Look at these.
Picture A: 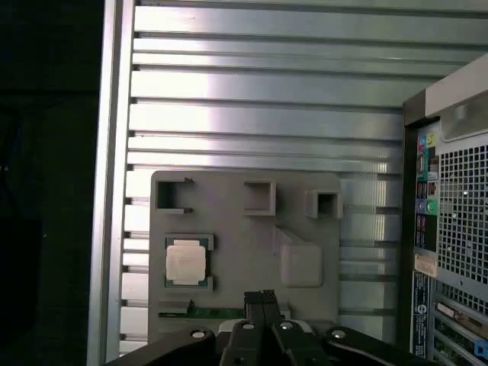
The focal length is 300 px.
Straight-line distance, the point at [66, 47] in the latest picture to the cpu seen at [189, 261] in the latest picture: 124.9 centimetres.
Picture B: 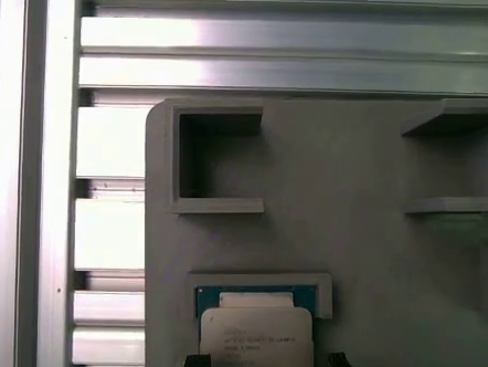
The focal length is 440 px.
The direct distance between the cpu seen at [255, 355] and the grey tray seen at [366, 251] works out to 6.2 centimetres.
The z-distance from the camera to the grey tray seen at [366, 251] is 18.3 centimetres.
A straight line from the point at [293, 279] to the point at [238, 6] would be 12.1 centimetres long.
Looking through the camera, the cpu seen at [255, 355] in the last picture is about 16.5 centimetres away.
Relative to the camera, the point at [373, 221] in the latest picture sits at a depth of 18.4 centimetres.
